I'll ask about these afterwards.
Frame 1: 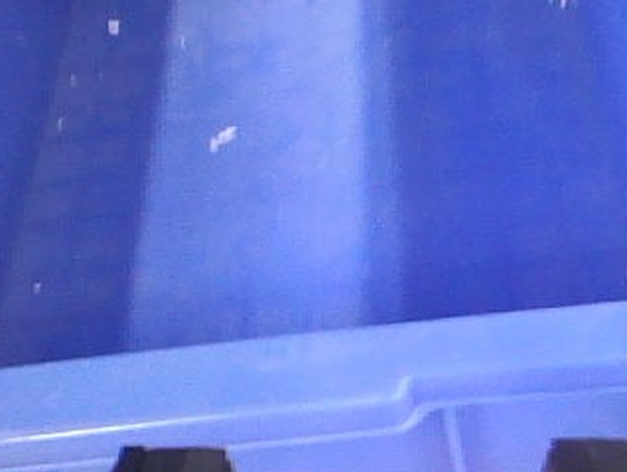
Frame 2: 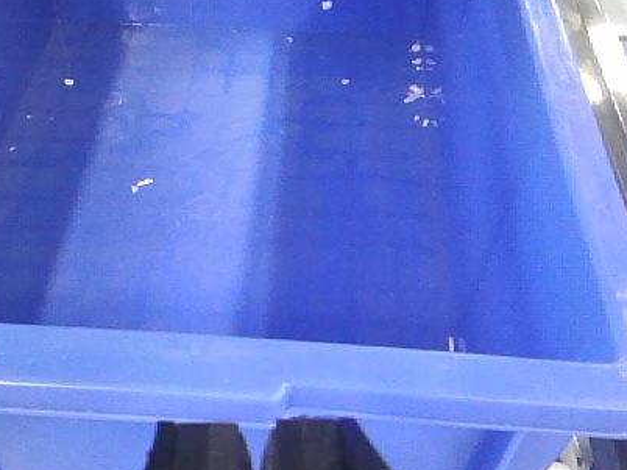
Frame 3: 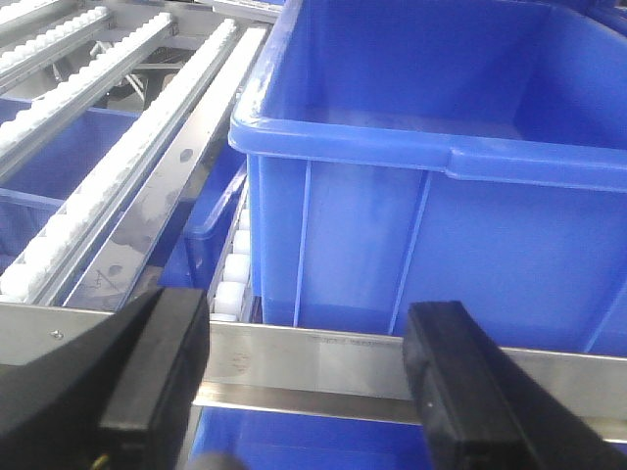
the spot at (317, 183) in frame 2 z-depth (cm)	53.8
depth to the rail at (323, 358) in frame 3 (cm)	34.4
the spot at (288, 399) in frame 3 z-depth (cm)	35.3
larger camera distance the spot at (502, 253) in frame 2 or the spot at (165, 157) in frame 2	spot at (165, 157) in frame 2
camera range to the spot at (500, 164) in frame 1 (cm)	49.7
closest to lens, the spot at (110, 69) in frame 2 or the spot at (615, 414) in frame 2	spot at (615, 414) in frame 2
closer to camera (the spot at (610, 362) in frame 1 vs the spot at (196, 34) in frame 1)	spot at (610, 362) in frame 1
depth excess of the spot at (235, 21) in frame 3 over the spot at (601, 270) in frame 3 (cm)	81.8
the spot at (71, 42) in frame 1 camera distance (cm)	62.3
